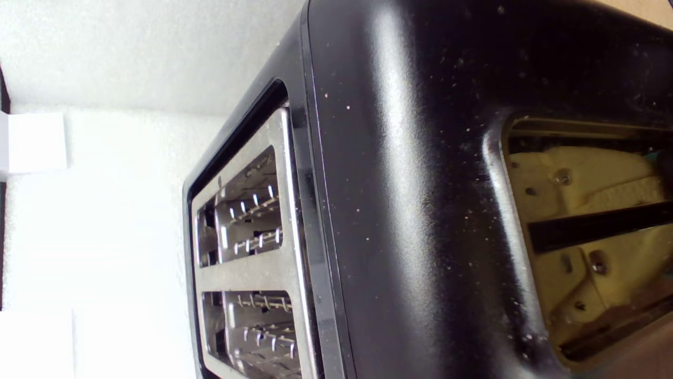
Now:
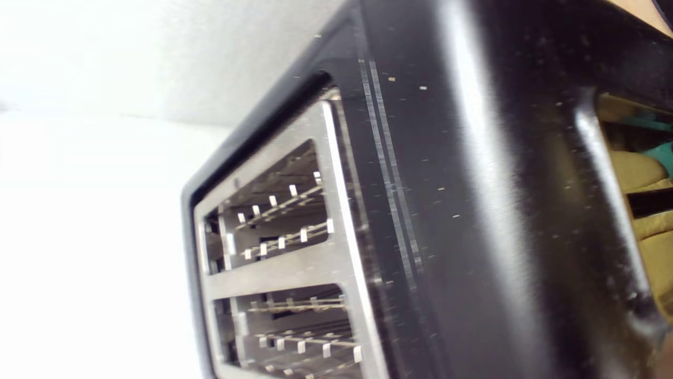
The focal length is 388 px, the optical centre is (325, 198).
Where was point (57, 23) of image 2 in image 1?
out of view
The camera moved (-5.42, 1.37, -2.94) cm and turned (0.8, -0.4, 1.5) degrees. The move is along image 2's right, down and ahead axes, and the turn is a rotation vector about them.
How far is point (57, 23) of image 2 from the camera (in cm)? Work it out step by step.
In image 1: out of view, so can't triangulate
Estimated depth ≈ 34.9 cm
